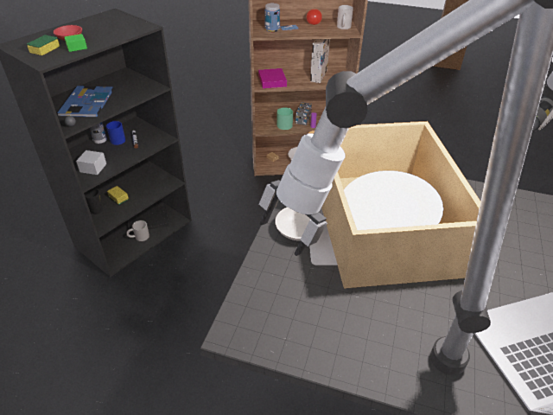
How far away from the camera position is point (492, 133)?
3.22 m

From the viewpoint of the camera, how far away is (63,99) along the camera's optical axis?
192.9 centimetres

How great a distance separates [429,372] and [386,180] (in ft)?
1.64

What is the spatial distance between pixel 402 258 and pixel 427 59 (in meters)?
0.57

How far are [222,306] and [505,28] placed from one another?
4.75 metres

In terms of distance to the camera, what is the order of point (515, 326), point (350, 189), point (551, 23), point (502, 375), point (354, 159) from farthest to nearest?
point (354, 159), point (350, 189), point (515, 326), point (502, 375), point (551, 23)

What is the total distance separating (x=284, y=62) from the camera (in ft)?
8.63

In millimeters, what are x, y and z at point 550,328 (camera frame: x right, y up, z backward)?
(565, -250, -971)

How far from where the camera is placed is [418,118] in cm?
336.0

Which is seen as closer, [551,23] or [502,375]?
[551,23]

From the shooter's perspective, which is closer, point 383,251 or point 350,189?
point 383,251

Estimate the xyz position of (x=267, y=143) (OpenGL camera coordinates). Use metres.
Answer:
(-0.057, 0.402, -2.982)

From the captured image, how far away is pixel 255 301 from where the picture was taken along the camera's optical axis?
3.377 feet

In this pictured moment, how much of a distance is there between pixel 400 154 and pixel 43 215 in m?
2.04

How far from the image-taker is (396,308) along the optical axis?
1.02 meters

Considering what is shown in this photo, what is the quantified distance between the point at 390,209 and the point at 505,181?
0.55 metres

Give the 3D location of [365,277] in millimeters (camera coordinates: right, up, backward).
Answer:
(196, -156, -1042)

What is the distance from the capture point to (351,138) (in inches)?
49.70

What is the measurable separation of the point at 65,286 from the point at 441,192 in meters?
1.78

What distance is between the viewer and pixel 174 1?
5113 millimetres

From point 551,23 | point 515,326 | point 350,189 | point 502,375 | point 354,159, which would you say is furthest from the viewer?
point 354,159

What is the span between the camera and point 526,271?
110.3 centimetres
